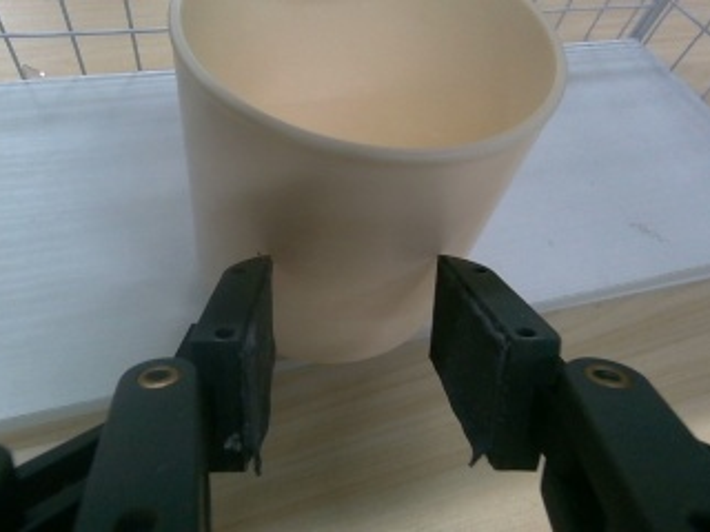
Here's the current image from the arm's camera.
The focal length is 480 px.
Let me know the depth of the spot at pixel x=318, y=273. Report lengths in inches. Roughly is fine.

Maybe 4 inches.

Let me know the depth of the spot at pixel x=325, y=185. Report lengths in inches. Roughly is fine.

Maybe 3 inches.

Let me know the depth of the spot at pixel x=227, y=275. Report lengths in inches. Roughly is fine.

Maybe 4 inches.

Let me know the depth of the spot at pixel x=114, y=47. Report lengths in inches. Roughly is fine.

Maybe 9 inches.

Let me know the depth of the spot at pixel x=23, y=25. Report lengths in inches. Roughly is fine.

Maybe 9 inches.

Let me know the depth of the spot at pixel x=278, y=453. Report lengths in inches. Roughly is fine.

Maybe 6 inches.

